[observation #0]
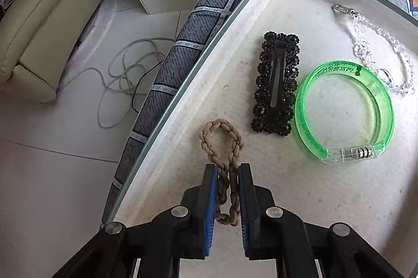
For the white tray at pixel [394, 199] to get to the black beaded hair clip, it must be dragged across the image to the left.
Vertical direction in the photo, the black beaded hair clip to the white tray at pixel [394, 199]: down.
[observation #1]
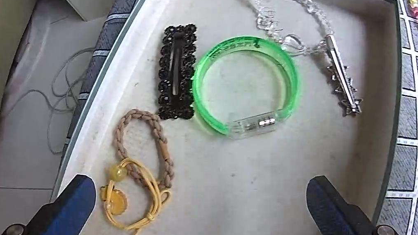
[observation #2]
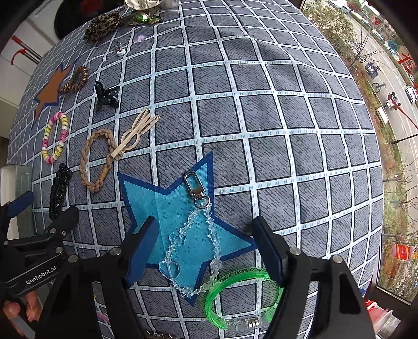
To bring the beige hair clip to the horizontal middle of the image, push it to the right.
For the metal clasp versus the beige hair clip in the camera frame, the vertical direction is down.
